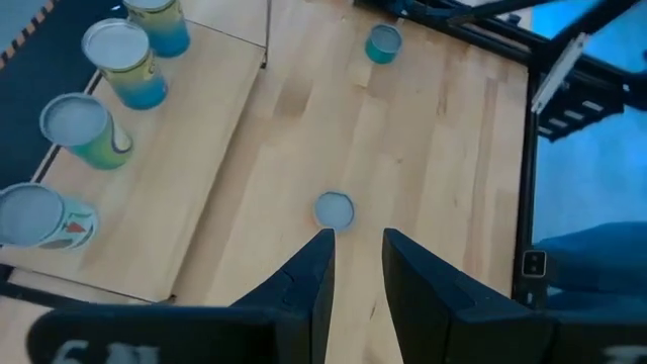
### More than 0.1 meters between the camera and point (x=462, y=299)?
No.

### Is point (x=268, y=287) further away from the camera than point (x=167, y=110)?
No.

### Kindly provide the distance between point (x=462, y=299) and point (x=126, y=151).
0.471 meters.

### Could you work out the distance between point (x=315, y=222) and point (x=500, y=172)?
0.368 meters.

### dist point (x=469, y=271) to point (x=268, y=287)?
0.555 meters.

